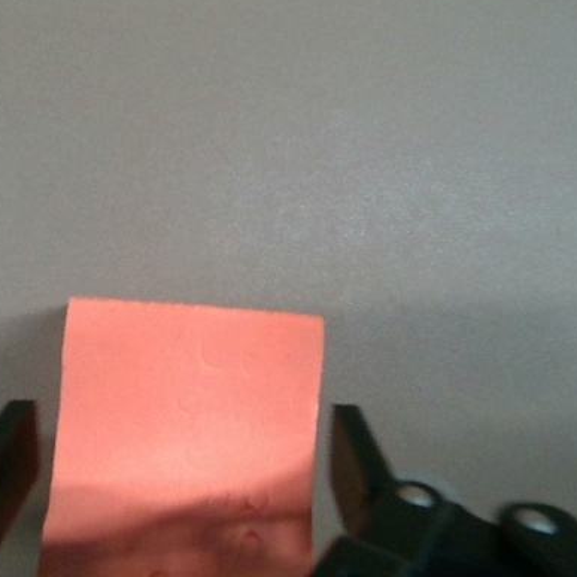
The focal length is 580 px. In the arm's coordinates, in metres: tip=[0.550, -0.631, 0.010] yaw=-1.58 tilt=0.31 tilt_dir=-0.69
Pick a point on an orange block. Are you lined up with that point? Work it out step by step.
Orange block: at (191, 401)
Spot straight below the gripper: (184, 444)
Offset right in the picture ≈ -0.003 m
Offset up in the picture ≈ 0.018 m
Picture right, in the arm's axes = (cos(yaw), sin(yaw)) = (cos(-1.58), sin(-1.58)) = (-0.009, -1.000)
Picture up, in the arm's axes = (-sin(yaw), cos(yaw)) = (1.000, -0.009)
Move = offset right * picture right + offset up * picture up = -0.003 * (-0.009, -1.000) + 0.018 * (1.000, -0.009) = (0.018, 0.003) m
Target = tip + move = (0.550, -0.631) + (0.018, 0.003) = (0.568, -0.628) m
Distance to move = sqrt(0.018^2 + 0.003^2) = 0.018 m
Lined up (within 0.02 m)? 0.018 < 0.02, so yes
